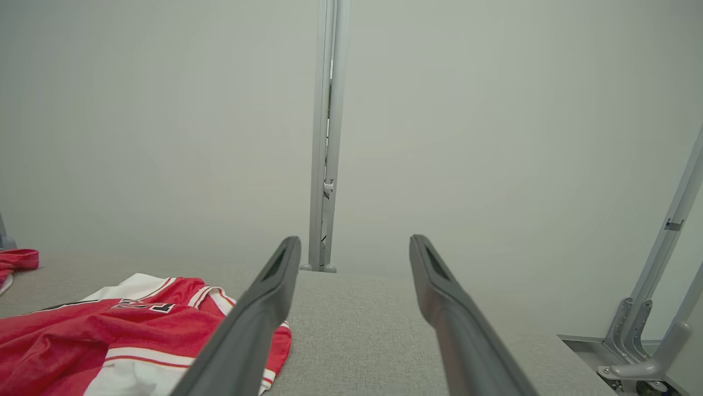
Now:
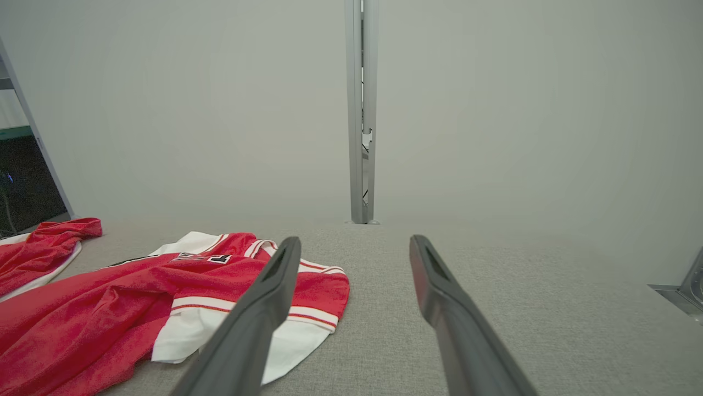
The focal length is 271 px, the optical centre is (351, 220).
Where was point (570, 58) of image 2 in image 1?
[505, 136]
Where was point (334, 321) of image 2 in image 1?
[271, 377]
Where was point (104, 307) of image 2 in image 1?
[34, 357]
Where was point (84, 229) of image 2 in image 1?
[19, 261]
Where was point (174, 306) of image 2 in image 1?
[108, 356]
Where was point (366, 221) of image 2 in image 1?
[322, 265]
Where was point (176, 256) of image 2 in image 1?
[116, 303]
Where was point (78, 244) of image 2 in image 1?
[9, 277]
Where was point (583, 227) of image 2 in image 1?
[519, 282]
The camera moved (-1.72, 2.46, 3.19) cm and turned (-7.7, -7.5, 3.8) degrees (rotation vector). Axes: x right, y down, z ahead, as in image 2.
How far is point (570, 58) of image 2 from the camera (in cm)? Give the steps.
Same point in image 1: (505, 136)
Lens distortion: too large to triangulate
Depth ≈ 59.0 cm
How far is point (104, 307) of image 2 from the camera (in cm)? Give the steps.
Same point in image 1: (34, 357)
Lens distortion: too large to triangulate
Depth ≈ 21.9 cm
